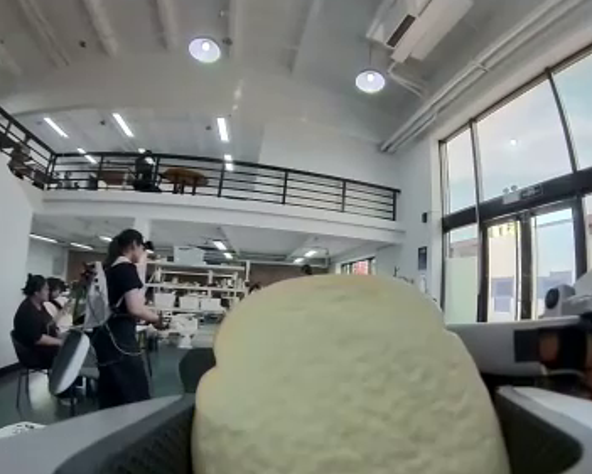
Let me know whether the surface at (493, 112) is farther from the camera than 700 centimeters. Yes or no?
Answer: No
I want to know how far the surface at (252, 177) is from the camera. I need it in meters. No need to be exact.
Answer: I'd estimate 5.58 meters.
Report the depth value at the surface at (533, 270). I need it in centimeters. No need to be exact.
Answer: I'd estimate 241 centimeters.
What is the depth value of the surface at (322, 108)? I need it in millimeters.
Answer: The surface at (322, 108) sits about 5615 millimeters away.
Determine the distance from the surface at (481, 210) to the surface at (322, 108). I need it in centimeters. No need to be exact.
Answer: Close to 405 centimeters.
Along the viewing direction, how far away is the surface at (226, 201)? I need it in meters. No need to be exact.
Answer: The surface at (226, 201) sits about 4.76 meters away.
